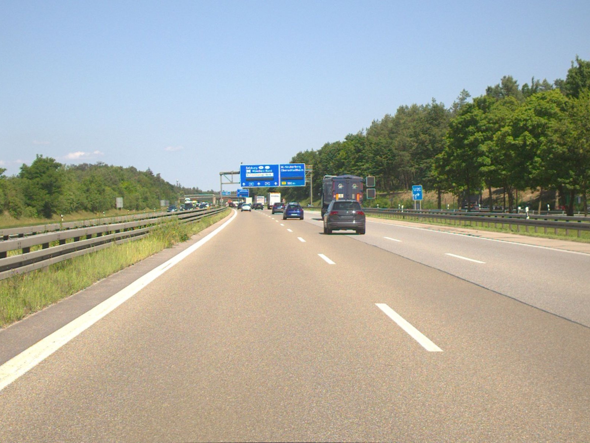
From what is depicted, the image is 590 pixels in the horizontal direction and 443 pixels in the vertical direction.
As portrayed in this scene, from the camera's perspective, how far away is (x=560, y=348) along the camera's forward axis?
1285cm

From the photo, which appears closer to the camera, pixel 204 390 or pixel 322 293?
pixel 204 390

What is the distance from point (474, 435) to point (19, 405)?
10.9 ft

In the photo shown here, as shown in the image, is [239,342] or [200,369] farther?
[239,342]

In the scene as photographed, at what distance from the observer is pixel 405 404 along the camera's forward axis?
943cm

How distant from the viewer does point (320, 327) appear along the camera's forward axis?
1496 cm

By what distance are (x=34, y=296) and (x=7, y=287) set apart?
0.62 meters

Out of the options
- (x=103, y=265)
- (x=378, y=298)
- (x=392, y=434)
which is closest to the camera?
(x=392, y=434)

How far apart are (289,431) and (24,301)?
8.35 meters

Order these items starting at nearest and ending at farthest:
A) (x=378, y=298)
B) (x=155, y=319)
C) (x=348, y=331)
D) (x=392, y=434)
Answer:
(x=392, y=434) → (x=348, y=331) → (x=155, y=319) → (x=378, y=298)

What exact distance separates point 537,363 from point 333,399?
293 centimetres

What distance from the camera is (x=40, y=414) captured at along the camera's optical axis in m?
8.89

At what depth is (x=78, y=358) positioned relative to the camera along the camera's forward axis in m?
12.0

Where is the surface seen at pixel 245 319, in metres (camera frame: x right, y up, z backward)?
(-0.62, -1.23, -15.93)

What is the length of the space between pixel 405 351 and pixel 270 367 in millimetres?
1887

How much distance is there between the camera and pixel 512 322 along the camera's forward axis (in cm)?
1547

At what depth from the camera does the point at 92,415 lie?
348 inches

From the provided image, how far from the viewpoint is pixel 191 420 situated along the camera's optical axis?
8.62 meters

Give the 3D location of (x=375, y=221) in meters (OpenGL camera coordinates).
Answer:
(3.65, 0.01, -57.28)

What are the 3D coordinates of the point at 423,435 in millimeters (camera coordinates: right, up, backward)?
(827, -1367, -8176)

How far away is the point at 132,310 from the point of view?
17146 mm

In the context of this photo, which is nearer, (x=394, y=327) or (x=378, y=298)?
(x=394, y=327)

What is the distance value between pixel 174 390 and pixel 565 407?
9.88 feet
